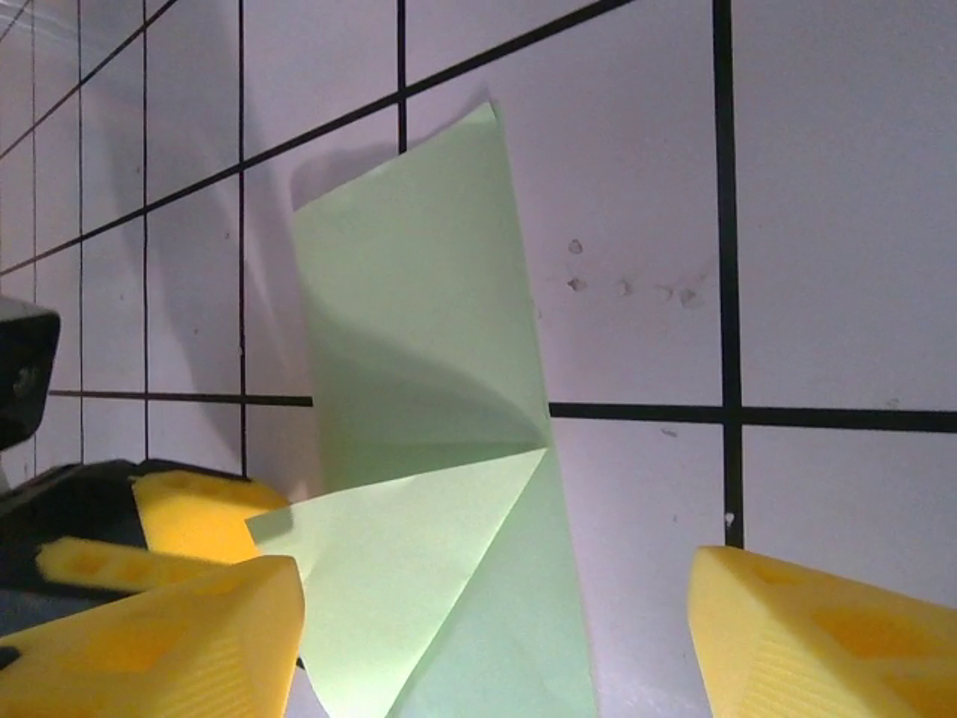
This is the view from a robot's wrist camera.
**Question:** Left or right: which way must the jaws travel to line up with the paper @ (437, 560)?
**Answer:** That's left.

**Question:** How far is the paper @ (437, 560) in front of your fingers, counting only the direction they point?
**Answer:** 0.063 m ahead.

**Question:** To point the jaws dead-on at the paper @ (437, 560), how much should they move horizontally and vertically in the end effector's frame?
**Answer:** It's 0.014 m to the left and 0.058 m down.

